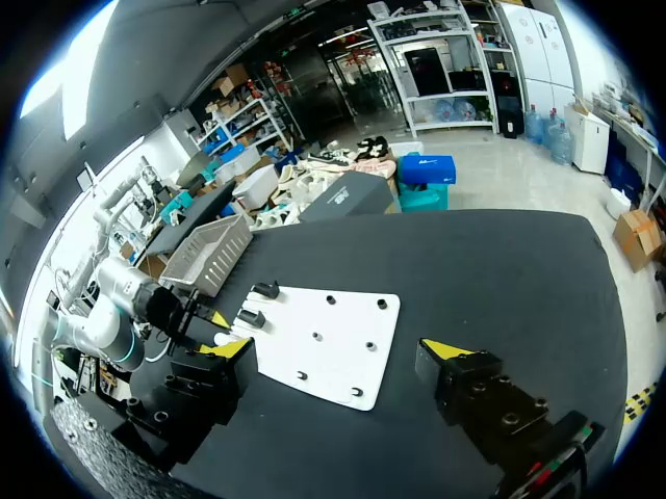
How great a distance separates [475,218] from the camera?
32.8cm

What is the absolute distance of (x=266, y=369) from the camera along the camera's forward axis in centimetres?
29.2

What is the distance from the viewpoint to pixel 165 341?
461 mm

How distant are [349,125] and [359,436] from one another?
4.786m

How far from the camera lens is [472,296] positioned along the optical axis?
0.814 feet

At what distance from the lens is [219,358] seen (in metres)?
0.075

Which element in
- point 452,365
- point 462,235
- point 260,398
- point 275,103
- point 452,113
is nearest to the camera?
point 452,365

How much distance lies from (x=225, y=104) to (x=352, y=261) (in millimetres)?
4206

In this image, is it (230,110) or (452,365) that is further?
(230,110)

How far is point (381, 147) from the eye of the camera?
3.748ft

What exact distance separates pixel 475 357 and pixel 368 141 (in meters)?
1.432

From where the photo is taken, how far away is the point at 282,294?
1.252ft

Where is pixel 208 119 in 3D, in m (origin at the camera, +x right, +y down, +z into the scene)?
(-2.885, -3.194, 3.525)

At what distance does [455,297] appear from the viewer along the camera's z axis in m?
0.259

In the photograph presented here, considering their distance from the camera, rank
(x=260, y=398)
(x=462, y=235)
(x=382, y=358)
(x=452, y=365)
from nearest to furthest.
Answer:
1. (x=452, y=365)
2. (x=382, y=358)
3. (x=260, y=398)
4. (x=462, y=235)

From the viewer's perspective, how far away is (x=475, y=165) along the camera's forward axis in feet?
5.399

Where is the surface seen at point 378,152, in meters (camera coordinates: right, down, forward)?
(0.231, -0.619, 1.122)

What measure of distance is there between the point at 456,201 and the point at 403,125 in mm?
2332

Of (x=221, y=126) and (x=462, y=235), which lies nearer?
(x=462, y=235)

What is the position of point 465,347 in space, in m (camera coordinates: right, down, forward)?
(0.151, 0.102, 0.212)

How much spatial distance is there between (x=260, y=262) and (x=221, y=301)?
5.43 inches

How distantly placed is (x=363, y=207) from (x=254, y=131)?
11.964 ft

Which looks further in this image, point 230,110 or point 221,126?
point 221,126
